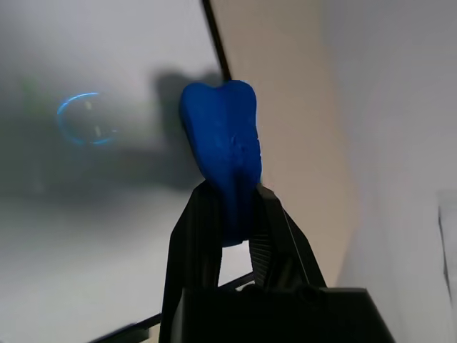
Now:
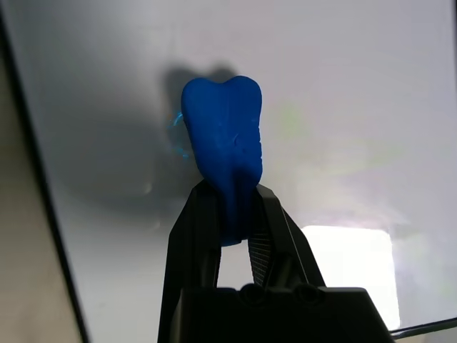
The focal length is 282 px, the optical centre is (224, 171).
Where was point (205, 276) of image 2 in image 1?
on the gripper
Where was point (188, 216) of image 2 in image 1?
on the gripper
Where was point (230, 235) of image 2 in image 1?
on the gripper
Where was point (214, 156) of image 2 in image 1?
moved
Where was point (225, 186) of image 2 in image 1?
moved
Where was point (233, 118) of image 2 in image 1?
moved
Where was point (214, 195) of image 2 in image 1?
on the gripper
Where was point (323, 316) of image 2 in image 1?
on the gripper
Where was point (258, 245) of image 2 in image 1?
on the gripper
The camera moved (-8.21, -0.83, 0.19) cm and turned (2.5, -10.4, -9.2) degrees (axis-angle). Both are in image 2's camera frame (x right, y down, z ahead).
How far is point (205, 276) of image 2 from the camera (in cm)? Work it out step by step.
In image 1: it moves with the camera, so can't triangulate
Estimated depth ~ 8.3 cm
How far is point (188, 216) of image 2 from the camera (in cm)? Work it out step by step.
In image 1: it moves with the camera, so can't triangulate
Estimated depth ~ 10.4 cm
